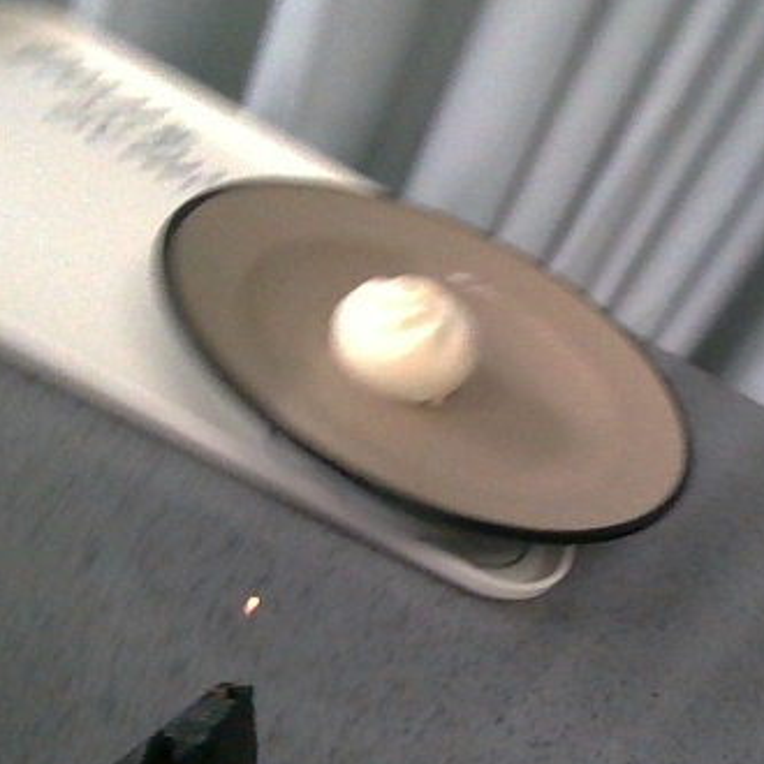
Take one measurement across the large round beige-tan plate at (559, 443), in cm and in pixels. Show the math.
Physical size ≈ 22.9 cm
Edge pixels: (168, 224), (676, 492)
Size in pixels = √((676 − 168)² + (492 − 224)²) = 574 px
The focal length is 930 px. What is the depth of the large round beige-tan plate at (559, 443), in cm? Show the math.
Depth = focal length × physical size / size in pixels = 930 × 22.9 / 574 = 37.1 cm
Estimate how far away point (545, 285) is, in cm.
48.3
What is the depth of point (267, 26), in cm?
56.0
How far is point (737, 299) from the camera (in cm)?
59.6
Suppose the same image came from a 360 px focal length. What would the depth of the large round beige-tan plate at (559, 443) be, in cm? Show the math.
Depth = focal length × physical size / size in pixels = 360 × 22.9 / 574 = 14.4 cm
